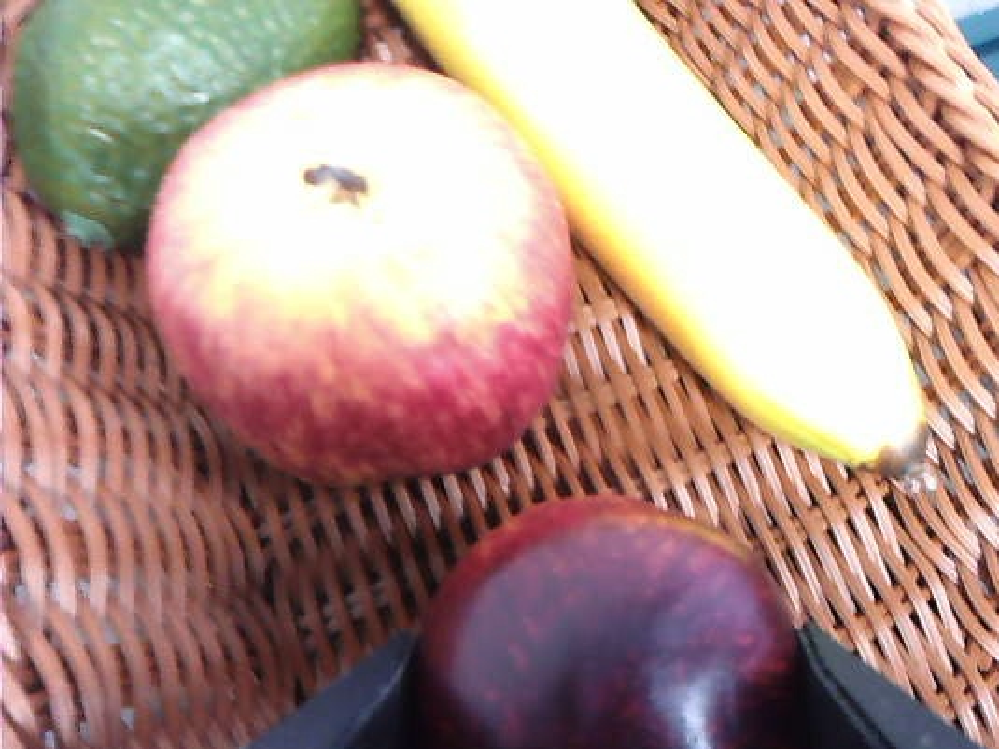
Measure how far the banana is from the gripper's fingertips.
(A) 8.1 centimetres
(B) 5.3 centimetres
A
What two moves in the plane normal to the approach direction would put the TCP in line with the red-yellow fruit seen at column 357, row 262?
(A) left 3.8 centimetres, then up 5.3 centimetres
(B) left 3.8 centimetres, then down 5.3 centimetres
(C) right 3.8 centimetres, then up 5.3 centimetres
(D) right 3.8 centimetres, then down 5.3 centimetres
A
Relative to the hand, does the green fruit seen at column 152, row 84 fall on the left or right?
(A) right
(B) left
B
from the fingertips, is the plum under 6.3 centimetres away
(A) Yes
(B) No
A
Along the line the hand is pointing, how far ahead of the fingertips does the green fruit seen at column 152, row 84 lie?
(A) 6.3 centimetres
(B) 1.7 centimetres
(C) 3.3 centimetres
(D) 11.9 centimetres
A
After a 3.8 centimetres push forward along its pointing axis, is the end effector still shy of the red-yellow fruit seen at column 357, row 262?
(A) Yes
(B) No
B
